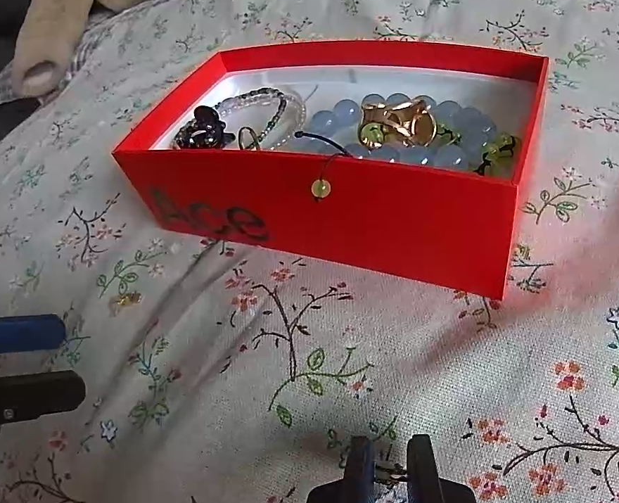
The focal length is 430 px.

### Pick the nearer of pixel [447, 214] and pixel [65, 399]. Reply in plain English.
In this photo, of pixel [447, 214] and pixel [65, 399], the one closer to the camera is pixel [447, 214].

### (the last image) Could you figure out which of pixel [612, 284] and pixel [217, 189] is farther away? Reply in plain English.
Given pixel [612, 284] and pixel [217, 189], the farther one from the lens is pixel [217, 189].

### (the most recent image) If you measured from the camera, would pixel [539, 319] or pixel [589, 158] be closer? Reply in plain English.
Between pixel [539, 319] and pixel [589, 158], the one more in the foreground is pixel [539, 319].

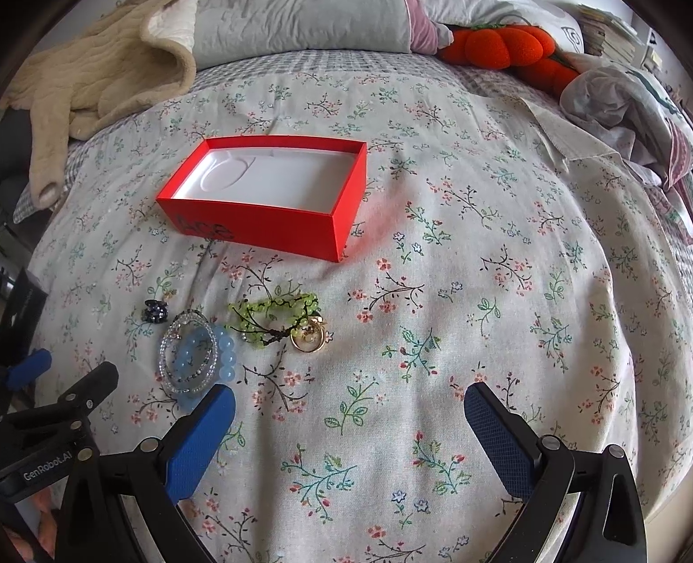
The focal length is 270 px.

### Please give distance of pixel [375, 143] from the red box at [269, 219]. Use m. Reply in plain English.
The 3D distance between pixel [375, 143] and the red box at [269, 219] comes to 0.187 m.

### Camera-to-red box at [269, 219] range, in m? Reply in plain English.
From where the picture was taken, the red box at [269, 219] is about 0.193 m away.

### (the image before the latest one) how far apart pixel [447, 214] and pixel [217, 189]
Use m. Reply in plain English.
From pixel [447, 214] to pixel [217, 189] it is 0.093 m.

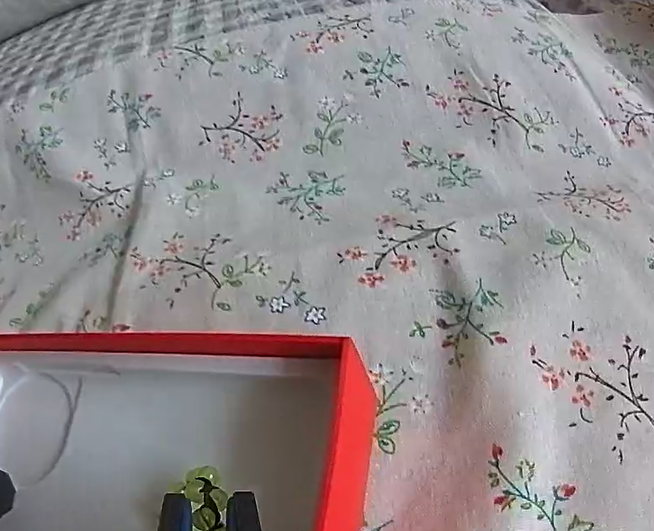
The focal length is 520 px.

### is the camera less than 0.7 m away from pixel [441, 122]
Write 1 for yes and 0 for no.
1

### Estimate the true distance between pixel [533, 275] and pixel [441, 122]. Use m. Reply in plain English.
Taking depth into account, pixel [533, 275] and pixel [441, 122] are 0.133 m apart.

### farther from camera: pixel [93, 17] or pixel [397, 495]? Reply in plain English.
Between pixel [93, 17] and pixel [397, 495], the greater distance from the camera belongs to pixel [93, 17].

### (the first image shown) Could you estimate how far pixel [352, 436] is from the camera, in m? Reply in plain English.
Pixel [352, 436] lies at roughly 0.114 m from the camera.

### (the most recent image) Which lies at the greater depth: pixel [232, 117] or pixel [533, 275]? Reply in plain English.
Between pixel [232, 117] and pixel [533, 275], the more distant from the lens is pixel [232, 117].

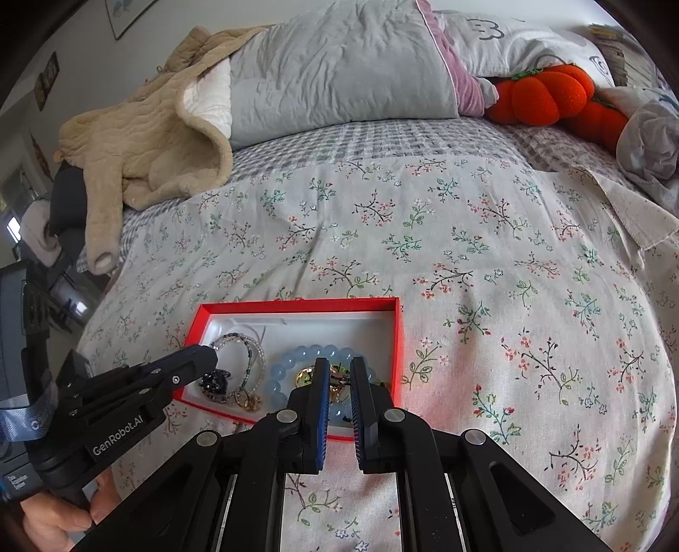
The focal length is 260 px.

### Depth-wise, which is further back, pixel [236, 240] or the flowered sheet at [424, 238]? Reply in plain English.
Of the two, pixel [236, 240] and the flowered sheet at [424, 238], the farther is pixel [236, 240].

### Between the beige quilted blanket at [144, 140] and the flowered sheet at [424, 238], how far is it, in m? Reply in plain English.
The distance separating the flowered sheet at [424, 238] and the beige quilted blanket at [144, 140] is roughly 0.965 m.

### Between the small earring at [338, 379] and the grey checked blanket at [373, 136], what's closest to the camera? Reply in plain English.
In this photo, of the small earring at [338, 379] and the grey checked blanket at [373, 136], the one closer to the camera is the small earring.

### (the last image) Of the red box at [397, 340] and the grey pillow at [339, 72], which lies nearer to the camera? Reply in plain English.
Between the red box at [397, 340] and the grey pillow at [339, 72], the one that comes first in depth is the red box.

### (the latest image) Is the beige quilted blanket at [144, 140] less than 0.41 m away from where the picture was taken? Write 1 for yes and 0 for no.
0

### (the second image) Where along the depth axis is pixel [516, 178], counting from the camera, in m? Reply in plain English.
The distance from the camera to pixel [516, 178] is 0.274 m.

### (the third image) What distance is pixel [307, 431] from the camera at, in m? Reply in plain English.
The depth of pixel [307, 431] is 0.146 m.

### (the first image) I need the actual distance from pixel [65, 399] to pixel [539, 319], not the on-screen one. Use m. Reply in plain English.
A straight line from pixel [65, 399] to pixel [539, 319] would be 0.193 m long.

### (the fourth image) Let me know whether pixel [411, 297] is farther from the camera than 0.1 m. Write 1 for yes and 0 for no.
1

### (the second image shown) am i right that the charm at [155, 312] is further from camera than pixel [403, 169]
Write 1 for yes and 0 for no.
0

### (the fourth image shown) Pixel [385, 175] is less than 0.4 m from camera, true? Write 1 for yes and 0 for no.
1

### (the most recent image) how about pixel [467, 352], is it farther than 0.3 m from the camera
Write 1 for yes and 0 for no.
0

